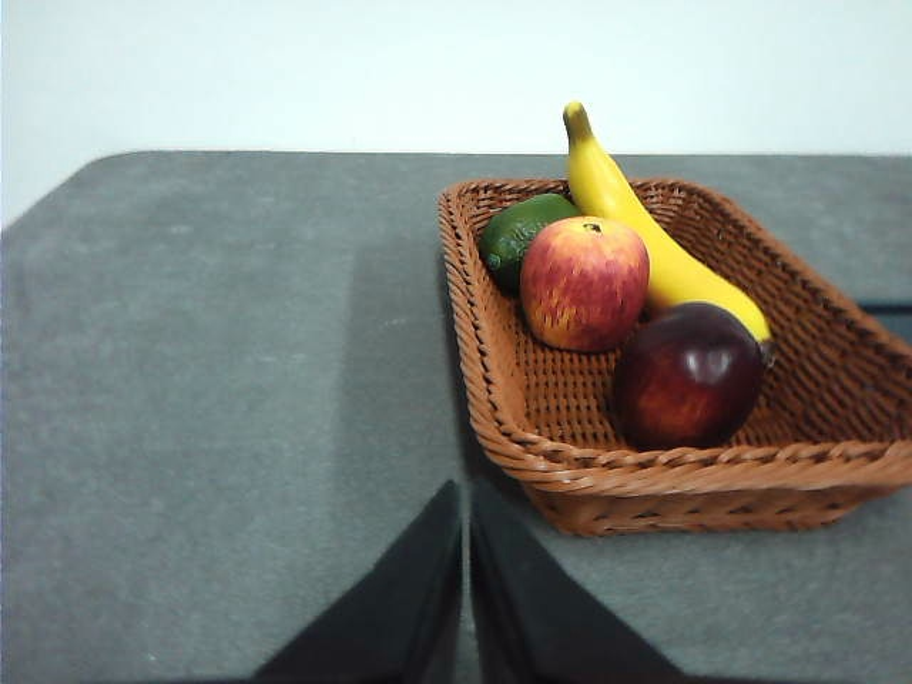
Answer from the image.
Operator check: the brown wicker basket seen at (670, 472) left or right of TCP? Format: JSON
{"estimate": "right"}

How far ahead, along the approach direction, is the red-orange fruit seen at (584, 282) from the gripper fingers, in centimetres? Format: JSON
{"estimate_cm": 21.3}

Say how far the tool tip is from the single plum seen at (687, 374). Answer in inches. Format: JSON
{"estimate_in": 6.7}

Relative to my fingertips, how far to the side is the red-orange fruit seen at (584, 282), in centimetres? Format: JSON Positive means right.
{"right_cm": 5.9}

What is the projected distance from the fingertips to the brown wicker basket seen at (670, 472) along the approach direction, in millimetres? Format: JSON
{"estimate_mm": 81}

